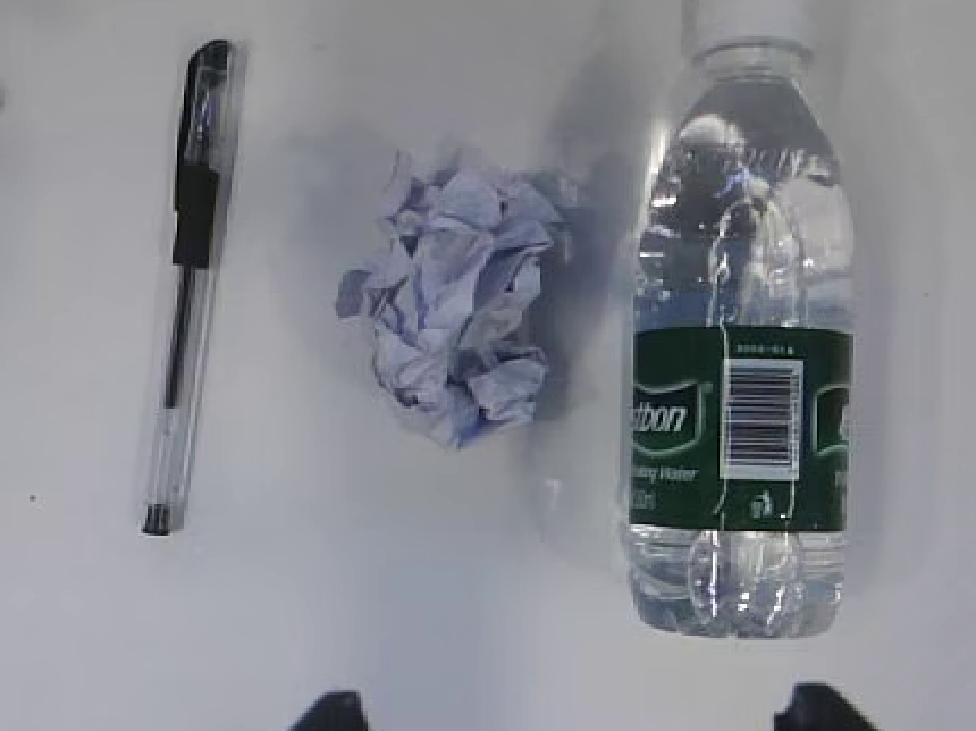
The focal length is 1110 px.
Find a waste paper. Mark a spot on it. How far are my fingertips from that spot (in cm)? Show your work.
Where the fingertips would meet: pixel (566, 719), depth: about 12.1 cm
Waste paper: pixel (457, 293), depth: about 29.1 cm
Ahead = object depth - fingertip depth = 29.1 - 12.1 = 17.0 cm
Right of the fingertips: about -3.0 cm
Down from the fingertips: about -7.6 cm
Straight-line distance = sqrt(ahead^2 + right^2 + down^2) = sqrt(17.0^2 + (-3.0)^2 + (-7.6)^2) = 18.9 cm
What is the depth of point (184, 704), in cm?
35.6
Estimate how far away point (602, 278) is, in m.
0.35
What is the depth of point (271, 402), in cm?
35.1
